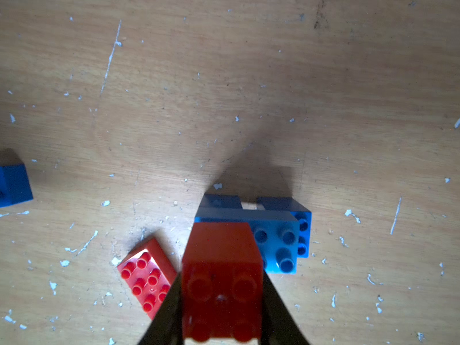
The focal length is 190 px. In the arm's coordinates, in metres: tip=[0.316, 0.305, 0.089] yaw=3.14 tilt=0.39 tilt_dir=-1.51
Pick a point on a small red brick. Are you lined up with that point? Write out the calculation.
Small red brick: at (221, 262)
Spot straight below the gripper: (216, 281)
Offset right in the image ≈ 0.002 m
Offset up in the image ≈ 0.021 m
Image right, in the arm's axes = (cos(yaw), sin(yaw)) = (cos(3.14), sin(3.14)) = (-1.000, 0.002)
Image up, in the arm's axes = (-sin(yaw), cos(yaw)) = (-0.002, -1.000)
Move = offset right × image right + offset up × image up = 0.002 × (-1.000, 0.002) + 0.021 × (-0.002, -1.000) = (-0.002, -0.021) m
New position = tip + move = (0.316, 0.305) + (-0.002, -0.021) = (0.314, 0.284) m
Distance to move = √((-0.002)² + (-0.021)²) = 0.021 m
Lined up (within 0.02 m)? 0.021 ≥ 0.02, so no
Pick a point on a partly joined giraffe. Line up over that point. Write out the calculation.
Partly joined giraffe: at (276, 239)
Spot straight below the gripper: (216, 281)
Offset right in the image ≈ 0.034 m
Offset up in the image ≈ 0.012 m
Image right, in the arm's axes = (cos(yaw), sin(yaw)) = (cos(3.14), sin(3.14)) = (-1.000, 0.002)
Image up, in the arm's axes = (-sin(yaw), cos(yaw)) = (-0.002, -1.000)
Move = offset right × image right + offset up × image up = 0.034 × (-1.000, 0.002) + 0.012 × (-0.002, -1.000) = (-0.034, -0.012) m
New position = tip + move = (0.316, 0.305) + (-0.034, -0.012) = (0.282, 0.293) m
Distance to move = √((-0.034)² + (-0.012)²) = 0.036 m
Already lined up (within 0.02 m)? 0.036 ≥ 0.02, so no
